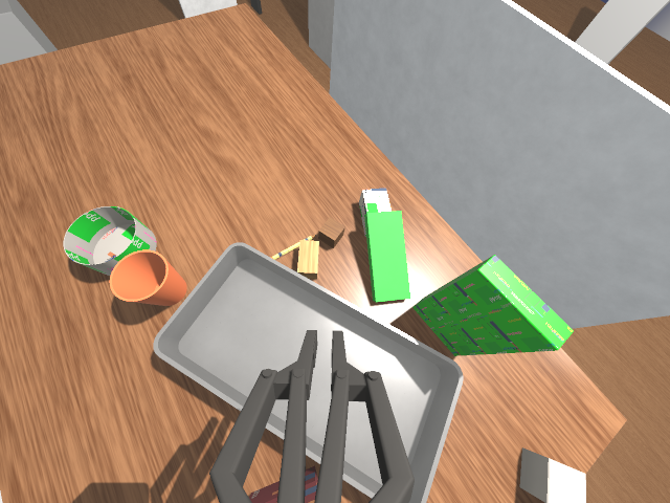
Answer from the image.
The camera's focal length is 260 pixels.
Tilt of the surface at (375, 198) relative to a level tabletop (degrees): 0
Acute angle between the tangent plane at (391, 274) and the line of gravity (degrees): 71
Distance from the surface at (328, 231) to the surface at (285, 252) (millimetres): 90
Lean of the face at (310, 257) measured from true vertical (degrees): 90
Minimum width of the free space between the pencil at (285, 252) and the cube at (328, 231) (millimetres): 7
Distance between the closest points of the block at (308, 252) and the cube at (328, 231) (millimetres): 16
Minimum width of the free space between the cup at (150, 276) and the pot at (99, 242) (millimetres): 34
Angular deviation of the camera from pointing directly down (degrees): 24
